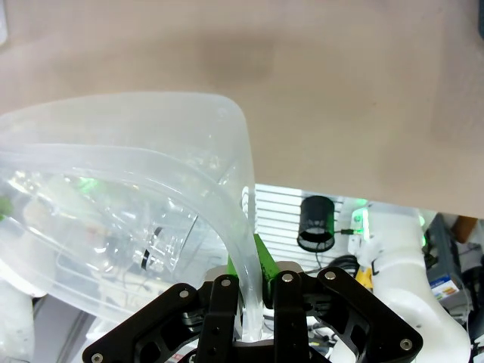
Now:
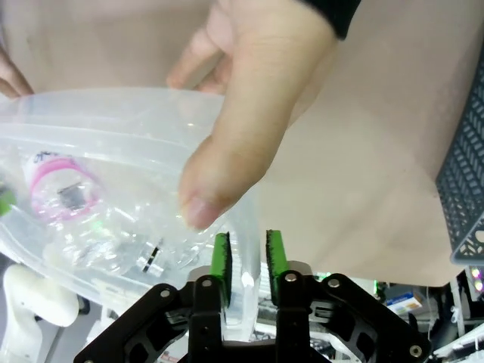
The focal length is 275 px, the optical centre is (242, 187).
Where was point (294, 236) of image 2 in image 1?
[323, 129]
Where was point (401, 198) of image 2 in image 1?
[450, 54]
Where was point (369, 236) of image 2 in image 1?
[421, 122]
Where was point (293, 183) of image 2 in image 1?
[312, 32]
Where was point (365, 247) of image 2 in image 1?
[418, 145]
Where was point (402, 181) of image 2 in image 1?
[446, 26]
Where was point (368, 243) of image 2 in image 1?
[421, 136]
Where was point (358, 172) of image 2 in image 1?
[391, 10]
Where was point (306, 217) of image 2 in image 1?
[336, 91]
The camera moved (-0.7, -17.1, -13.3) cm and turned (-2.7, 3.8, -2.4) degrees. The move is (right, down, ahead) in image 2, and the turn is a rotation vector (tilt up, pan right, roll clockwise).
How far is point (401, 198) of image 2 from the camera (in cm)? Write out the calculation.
In image 1: (450, 54)
Lens distortion: too large to triangulate
Depth ≈ 36.5 cm
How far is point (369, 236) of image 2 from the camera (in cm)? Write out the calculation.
In image 1: (421, 122)
Lens distortion: too large to triangulate
Depth ≈ 43.5 cm
